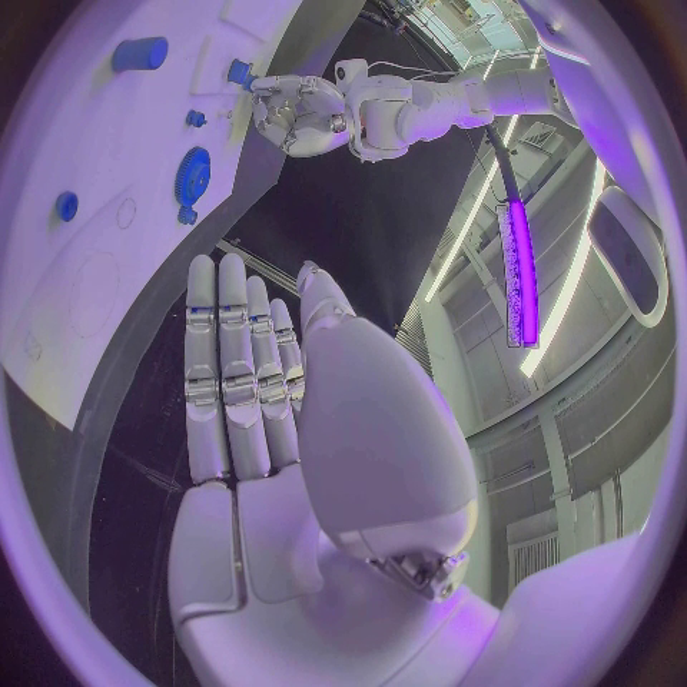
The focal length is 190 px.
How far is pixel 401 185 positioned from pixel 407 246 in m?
0.338

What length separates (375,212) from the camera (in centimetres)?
107.6

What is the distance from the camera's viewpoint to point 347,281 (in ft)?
4.035

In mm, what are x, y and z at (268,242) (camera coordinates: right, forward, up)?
(-383, 987, 450)

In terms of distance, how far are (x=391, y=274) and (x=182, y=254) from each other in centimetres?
124.9

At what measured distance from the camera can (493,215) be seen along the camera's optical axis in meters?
2.421

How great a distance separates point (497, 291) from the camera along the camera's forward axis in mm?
1818

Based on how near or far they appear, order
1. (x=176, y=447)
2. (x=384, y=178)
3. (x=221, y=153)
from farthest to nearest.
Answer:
(x=384, y=178), (x=176, y=447), (x=221, y=153)

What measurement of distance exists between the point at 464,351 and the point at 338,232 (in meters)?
2.486

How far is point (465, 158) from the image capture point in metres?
0.993

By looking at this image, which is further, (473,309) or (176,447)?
(473,309)

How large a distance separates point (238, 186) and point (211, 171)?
153mm

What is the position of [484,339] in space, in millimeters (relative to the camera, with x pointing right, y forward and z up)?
(2143, 2331, 36)

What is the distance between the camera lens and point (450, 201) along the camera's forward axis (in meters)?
1.125

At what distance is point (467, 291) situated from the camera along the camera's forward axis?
2710mm

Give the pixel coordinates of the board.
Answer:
(79, 159)

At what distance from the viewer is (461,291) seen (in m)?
2.807

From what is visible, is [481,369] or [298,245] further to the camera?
[481,369]
